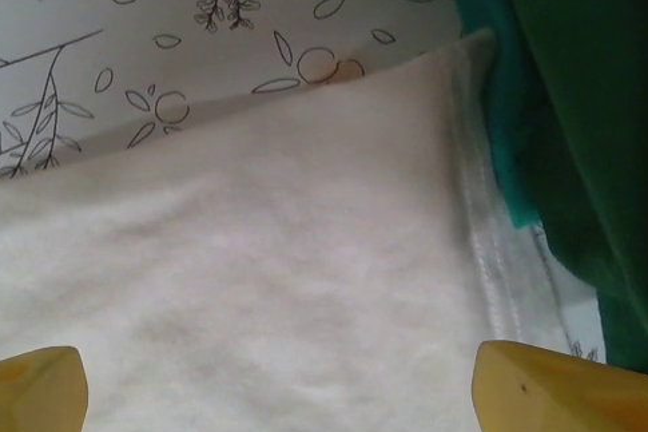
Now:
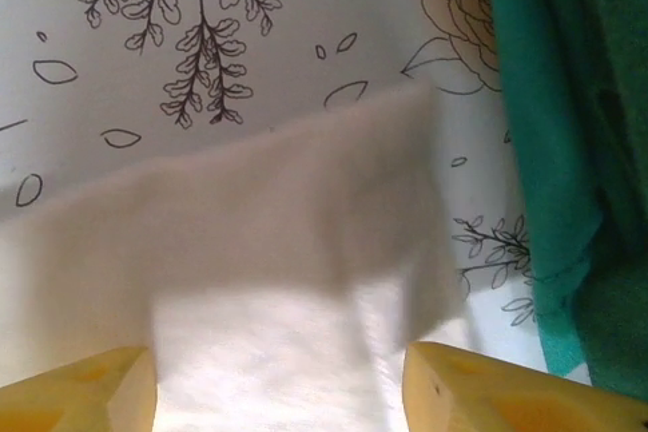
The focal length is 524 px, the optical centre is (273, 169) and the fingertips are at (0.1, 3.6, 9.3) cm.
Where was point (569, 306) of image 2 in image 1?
[522, 163]
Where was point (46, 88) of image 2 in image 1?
[116, 7]
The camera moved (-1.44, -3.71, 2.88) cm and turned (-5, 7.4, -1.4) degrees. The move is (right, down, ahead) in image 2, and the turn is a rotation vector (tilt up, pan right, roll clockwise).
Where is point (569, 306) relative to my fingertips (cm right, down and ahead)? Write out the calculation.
In image 1: (522, 163)
Lens distortion: small
Corrected for the turn = (522, 163) rotated by (5, -7.4, 1.4) degrees = (445, 124)
Shift in y = 124 - 306 = -182 px
Pixels from centre = 124 - 169 = -45 px
Depth = (focal length · move down - pixels from centre · move ahead) / shift = (524 · (-3.71) - (-45) · 2.88) / (-182) = (-1944.04 - (-129.6)) / (-182) = -1814.44 / (-182) = 10.0 cm
Right of the camera = (x - centre x) · depth / focal length = (569 - 273) · 10.0 / 524 = 5.6 cm
Down from the camera = (y - centre y) · depth / focal length = (306 - 169) · 10.0 / 524 = 2.6 cm
From the fingertips = (right, down, depth) - fingertips = (5.6, 2.6, 10.0) - (0.1, 3.6, 9.3) = (5.5, -1.0, 0.7) cm
Is that point where the fingertips would close? no
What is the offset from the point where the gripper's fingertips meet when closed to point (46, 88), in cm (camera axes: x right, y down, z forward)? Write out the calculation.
In image 1: (116, 7)
Lens distortion: small
Corrected for the turn = (116, 7) rotated by (5, -7.4, 1.4) degrees = (37, -59)
Shift in y = -59 - 88 = -147 px
Pixels from centre = -59 - 169 = -228 px
Depth = (focal length · move down - pixels from centre · move ahead) / shift = (524 · (-3.71) - (-228) · 2.88) / (-147) = (-1944.04 - (-656.64)) / (-147) = -1287.4 / (-147) = 8.8 cm
Right of the camera = (x - centre x) · depth / focal length = (46 - 273) · 8.8 / 524 = -3.8 cm
Down from the camera = (y - centre y) · depth / focal length = (88 - 169) · 8.8 / 524 = -1.4 cm
From the fingertips = (right, down, depth) - fingertips = (-3.8, -1.4, 8.8) - (0.1, 3.6, 9.3) = (-3.9, -5.0, -0.5) cm
Is that point where the fingertips would close? no
